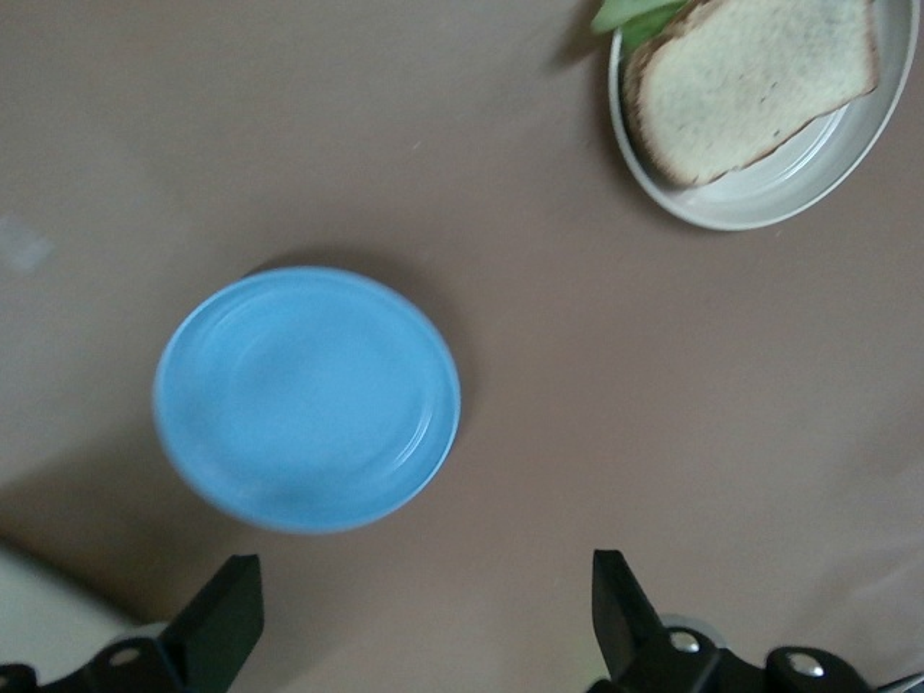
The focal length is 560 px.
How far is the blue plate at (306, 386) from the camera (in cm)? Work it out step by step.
Physical size ≈ 20.1 cm
Edges: (153, 399), (459, 399)
Size in the image = 459 − 153 = 306 px
Depth = focal length × physical size ÷ size in the image = 560 × 20.1 ÷ 306 = 36.8 cm
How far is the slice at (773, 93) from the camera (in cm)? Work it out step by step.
Physical size ≈ 14.7 cm
Edges: (622, 93), (866, 93)
Size in the image = 866 − 622 = 244 px
Depth = focal length × physical size ÷ size in the image = 560 × 14.7 ÷ 244 = 33.7 cm
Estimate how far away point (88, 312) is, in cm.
35.6
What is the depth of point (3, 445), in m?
0.38
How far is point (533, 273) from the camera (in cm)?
39.2
